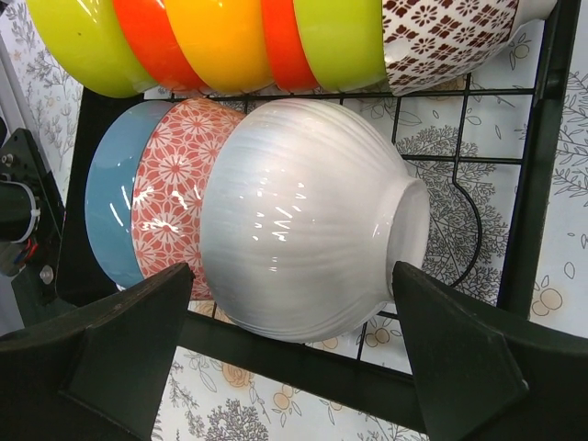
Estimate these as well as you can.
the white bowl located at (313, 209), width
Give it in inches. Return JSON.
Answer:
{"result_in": 3.6}
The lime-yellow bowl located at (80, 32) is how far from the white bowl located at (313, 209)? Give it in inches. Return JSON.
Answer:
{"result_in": 7.4}
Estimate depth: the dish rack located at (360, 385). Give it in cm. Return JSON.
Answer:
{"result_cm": 18.6}
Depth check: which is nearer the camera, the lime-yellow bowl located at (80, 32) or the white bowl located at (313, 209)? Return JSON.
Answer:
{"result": "white bowl"}
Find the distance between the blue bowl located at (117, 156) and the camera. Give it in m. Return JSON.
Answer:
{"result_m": 0.169}
